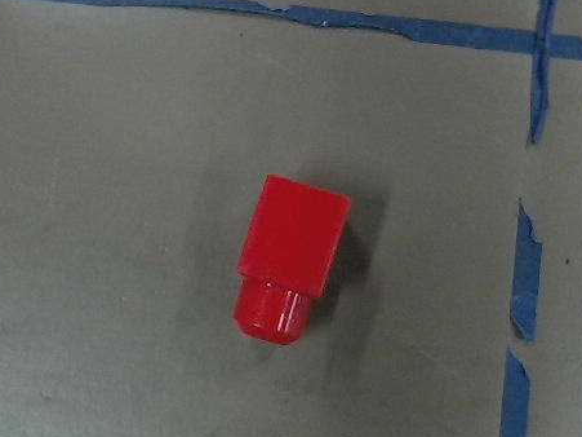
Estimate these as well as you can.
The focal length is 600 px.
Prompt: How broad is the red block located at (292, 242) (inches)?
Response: 1.2 in

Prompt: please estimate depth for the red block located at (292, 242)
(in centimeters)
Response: 20.8 cm

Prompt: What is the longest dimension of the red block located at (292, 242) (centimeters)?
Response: 5.6 cm

